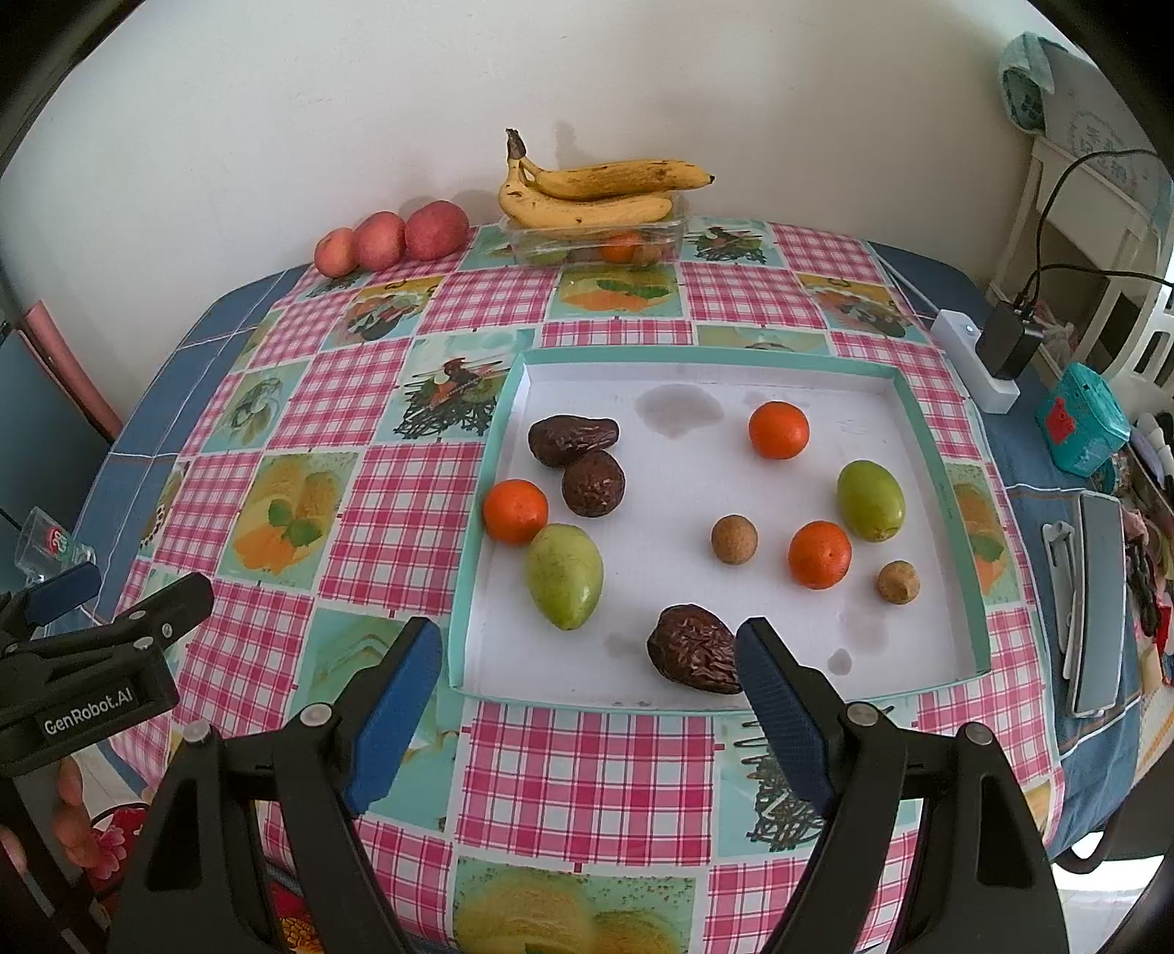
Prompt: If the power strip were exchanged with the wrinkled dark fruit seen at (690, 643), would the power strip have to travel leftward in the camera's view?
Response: Yes

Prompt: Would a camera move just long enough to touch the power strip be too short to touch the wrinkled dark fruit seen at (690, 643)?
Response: No

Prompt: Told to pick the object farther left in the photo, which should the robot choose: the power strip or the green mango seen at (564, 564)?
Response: The green mango

